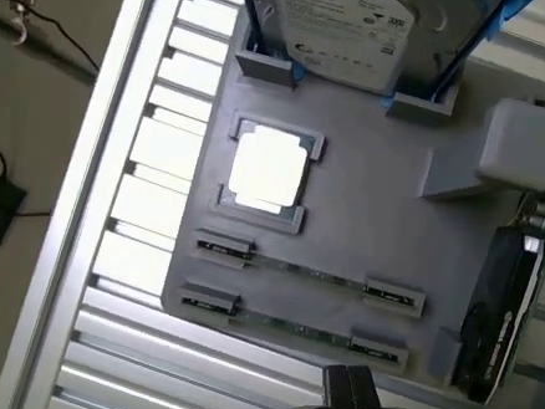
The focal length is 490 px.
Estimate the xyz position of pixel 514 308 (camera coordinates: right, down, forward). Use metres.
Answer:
(0.119, 0.051, 0.229)

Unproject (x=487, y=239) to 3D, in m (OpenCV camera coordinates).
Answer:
(0.136, 0.022, 0.301)

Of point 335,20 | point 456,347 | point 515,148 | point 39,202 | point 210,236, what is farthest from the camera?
point 39,202

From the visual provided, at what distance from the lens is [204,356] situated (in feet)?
1.063

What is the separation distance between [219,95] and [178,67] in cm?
3.5

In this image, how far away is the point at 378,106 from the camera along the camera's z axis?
31.1 cm

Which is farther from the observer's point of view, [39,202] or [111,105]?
[39,202]

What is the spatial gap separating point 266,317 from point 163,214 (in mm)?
96

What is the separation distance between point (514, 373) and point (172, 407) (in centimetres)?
23.1

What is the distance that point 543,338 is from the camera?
1.005 ft

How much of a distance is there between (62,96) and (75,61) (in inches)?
25.76

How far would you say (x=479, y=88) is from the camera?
1.008 feet

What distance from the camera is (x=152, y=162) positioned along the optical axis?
1.086ft

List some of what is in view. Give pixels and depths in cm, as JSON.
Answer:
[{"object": "grey fixture", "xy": [383, 238], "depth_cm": 30.7}]

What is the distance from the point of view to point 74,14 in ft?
4.153

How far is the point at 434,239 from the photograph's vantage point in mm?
304

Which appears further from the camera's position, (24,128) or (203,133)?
(24,128)

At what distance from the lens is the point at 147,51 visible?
0.335m
